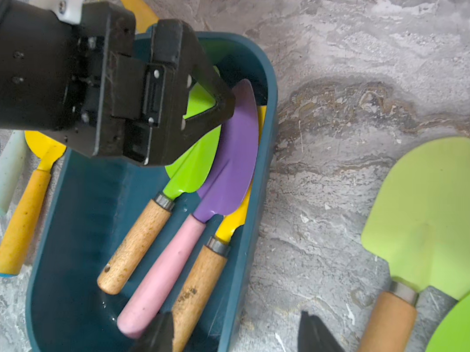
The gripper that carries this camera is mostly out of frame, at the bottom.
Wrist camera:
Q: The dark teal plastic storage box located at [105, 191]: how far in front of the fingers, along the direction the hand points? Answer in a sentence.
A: In the gripper's forward direction, the gap from the tips to the dark teal plastic storage box located at [105, 191] measures 17cm.
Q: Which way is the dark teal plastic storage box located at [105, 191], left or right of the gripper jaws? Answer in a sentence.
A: Horizontally, the dark teal plastic storage box located at [105, 191] is offset from the gripper to the left.
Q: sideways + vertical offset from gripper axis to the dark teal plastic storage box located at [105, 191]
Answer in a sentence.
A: To line the gripper up with the dark teal plastic storage box located at [105, 191] in its own frame, it should move 12cm to the left and 6cm down.
